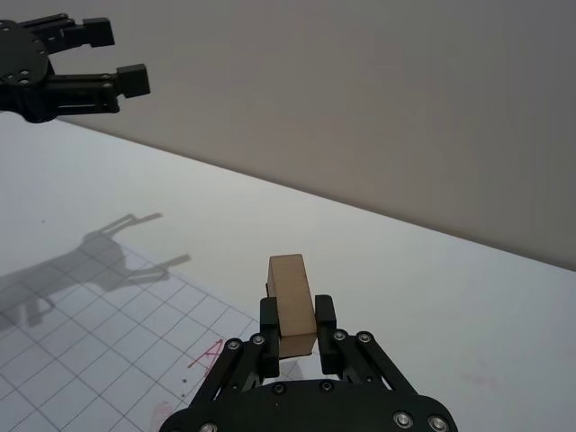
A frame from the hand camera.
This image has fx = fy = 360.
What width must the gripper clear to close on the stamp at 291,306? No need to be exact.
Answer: 17 mm.
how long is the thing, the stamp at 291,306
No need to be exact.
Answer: 49 mm.
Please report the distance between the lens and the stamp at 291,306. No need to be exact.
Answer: 166 mm.
